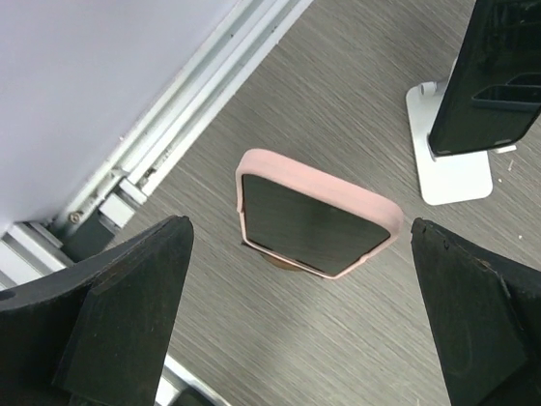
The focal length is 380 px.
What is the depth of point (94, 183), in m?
0.39
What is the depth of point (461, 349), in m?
0.10
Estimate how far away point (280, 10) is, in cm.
36.8
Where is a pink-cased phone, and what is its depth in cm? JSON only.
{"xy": [267, 164], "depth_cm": 15.4}
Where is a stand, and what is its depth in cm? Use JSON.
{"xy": [458, 178], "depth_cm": 34.5}
